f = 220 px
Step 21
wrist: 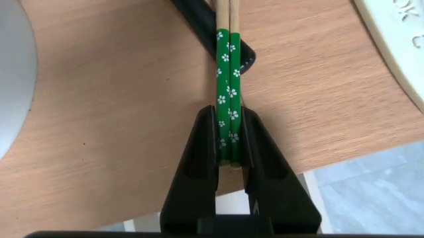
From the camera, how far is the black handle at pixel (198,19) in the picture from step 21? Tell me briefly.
Roughly 134 mm from the viewpoint.

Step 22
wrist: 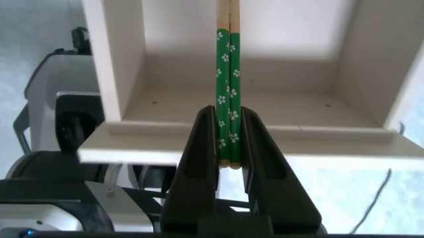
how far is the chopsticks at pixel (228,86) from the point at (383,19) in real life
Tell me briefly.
My estimate is 279 mm.

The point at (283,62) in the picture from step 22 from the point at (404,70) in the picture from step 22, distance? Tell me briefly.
Around 163 mm, point to point.

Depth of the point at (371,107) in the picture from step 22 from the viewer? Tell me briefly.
About 288 mm from the camera.

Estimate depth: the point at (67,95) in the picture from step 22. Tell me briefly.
543 mm or so.

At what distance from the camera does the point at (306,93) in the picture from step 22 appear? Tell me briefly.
Around 381 mm.

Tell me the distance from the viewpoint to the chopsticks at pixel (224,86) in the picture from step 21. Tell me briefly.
The depth is 116 mm.

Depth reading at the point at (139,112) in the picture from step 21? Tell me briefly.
The depth is 133 mm.

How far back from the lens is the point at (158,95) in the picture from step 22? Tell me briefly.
That's 343 mm.

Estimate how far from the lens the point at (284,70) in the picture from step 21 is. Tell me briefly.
131 mm.

